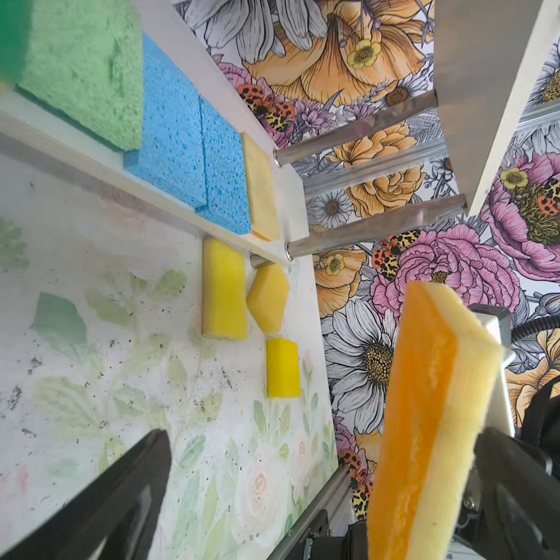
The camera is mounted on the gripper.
[request] Sorting items by how far they are from the camera, closest first, does the blue sponge seen at <166, 162> come after the rough yellow sponge seen at <225, 323>?
A. yes B. no
[reply] B
[request] For someone standing across from the camera and looking straight back at it, is the golden yellow sponge seen at <446, 362> to the right or left of the small-looking yellow sponge seen at <284, 388>?
A. left B. right
[reply] A
[request] Suppose the golden yellow sponge seen at <446, 362> gets nudged to the left in the picture; would it end up more centred?
A. yes B. no
[reply] A
